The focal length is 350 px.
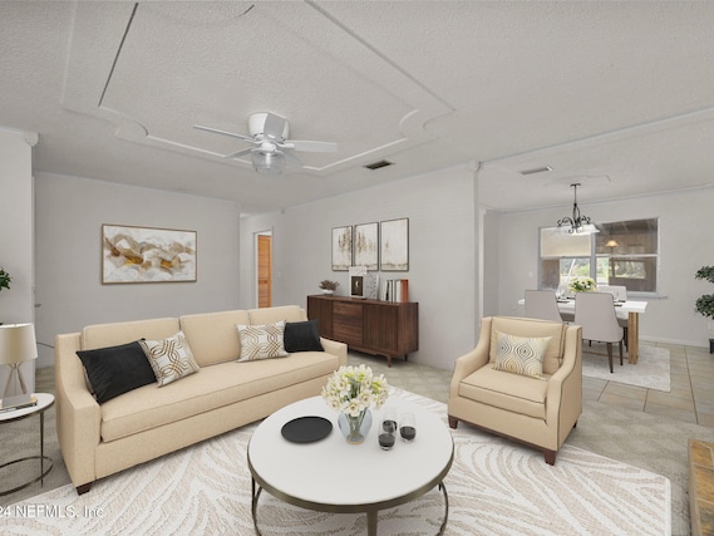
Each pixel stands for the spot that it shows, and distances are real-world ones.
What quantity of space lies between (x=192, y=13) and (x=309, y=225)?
474 cm

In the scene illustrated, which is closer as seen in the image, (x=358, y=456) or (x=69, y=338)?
(x=358, y=456)

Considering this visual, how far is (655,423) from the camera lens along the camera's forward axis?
286 centimetres

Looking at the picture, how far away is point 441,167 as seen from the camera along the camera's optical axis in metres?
4.38

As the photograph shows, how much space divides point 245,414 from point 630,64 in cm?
361

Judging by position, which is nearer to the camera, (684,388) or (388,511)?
(388,511)

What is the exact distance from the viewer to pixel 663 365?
14.7 ft

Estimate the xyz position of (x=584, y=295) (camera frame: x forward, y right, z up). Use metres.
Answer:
(4.43, 2.96, -0.36)

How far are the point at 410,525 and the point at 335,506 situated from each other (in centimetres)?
63

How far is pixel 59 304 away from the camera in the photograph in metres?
4.80

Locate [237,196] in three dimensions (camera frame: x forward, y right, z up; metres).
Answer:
(6.07, -2.06, 1.24)

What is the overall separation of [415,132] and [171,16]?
2.10 meters

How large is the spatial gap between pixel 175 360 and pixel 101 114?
2121 millimetres

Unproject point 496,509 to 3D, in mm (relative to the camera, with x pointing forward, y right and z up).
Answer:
(1892, 771, -1329)

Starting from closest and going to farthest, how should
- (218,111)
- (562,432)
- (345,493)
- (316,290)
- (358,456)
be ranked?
(345,493), (358,456), (562,432), (218,111), (316,290)

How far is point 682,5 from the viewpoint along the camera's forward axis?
1650 mm

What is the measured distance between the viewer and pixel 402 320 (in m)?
4.50

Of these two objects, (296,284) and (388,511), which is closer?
(388,511)

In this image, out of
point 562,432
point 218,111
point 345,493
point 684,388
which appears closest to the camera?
point 345,493

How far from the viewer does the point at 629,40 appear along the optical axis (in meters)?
1.91

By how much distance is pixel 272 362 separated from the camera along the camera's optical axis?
3176mm

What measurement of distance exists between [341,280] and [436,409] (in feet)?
9.96

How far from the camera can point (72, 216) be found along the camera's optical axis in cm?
489
